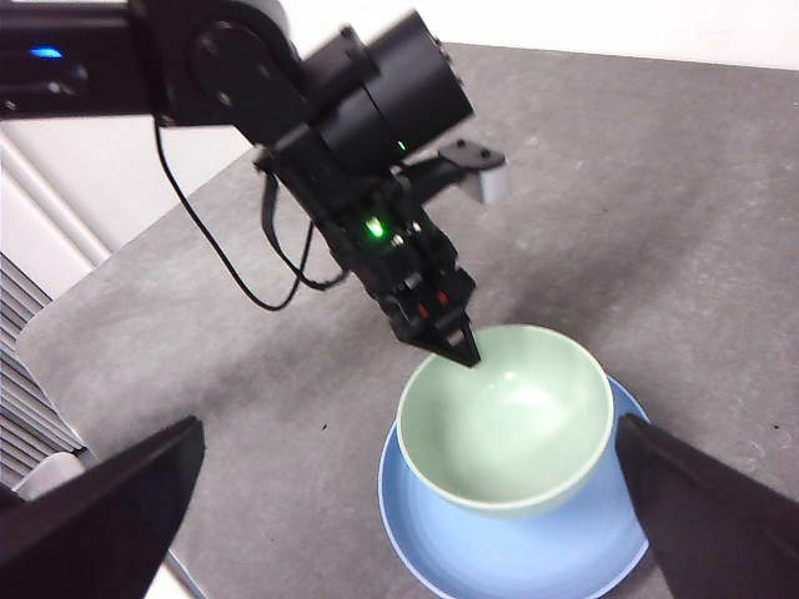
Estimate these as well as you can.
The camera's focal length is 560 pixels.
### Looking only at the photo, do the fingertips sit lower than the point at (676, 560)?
no

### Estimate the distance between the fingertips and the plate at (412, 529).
31.0 cm

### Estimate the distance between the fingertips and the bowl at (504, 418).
28.9 cm

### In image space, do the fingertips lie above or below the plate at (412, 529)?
above

